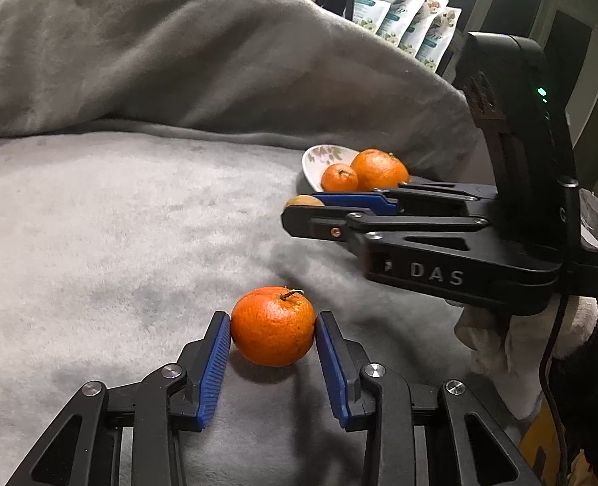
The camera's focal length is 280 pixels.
distance from camera to the grey blanket located at (101, 242) (centimeters)?
Answer:
14.9cm.
Tell me which of the surface at (263, 285) and the orange tangerine located at (273, 327) is more distant from the lens.
Answer:
The surface at (263, 285).
What distance is the surface at (458, 249) from the camera at (centimeters)?
Answer:
9.4cm.
